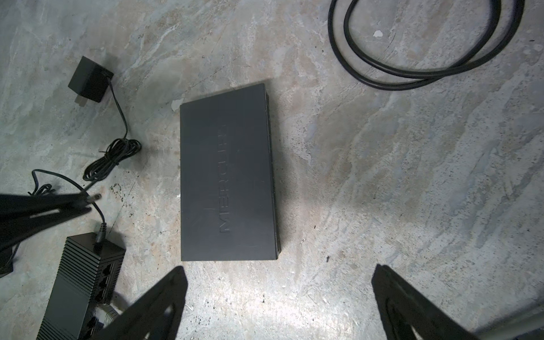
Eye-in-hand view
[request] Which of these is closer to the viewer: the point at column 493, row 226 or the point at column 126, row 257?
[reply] The point at column 493, row 226 is closer.
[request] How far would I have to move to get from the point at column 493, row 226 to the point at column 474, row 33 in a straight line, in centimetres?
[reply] It's about 15.8 centimeters.
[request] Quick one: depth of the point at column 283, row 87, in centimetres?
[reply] Its depth is about 21.5 centimeters.
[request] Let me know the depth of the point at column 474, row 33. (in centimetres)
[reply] The point at column 474, row 33 sits about 17.0 centimeters away.
